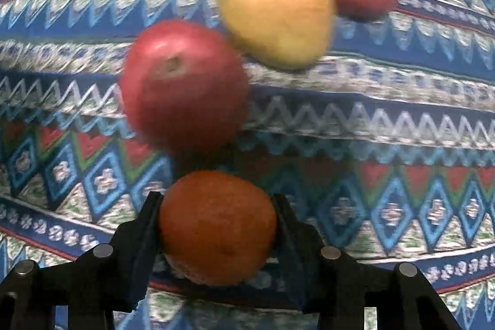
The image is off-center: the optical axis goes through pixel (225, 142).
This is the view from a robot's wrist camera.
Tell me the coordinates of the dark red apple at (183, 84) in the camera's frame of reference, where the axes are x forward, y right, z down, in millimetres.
(110, -13, -19)
